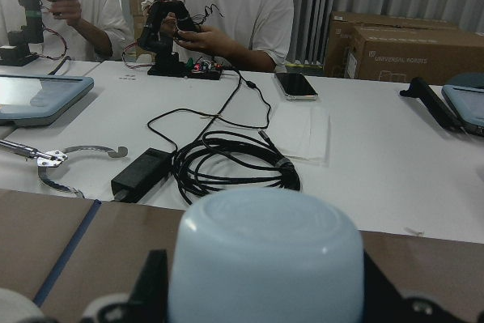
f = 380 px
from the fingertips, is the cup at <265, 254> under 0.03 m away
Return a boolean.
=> False
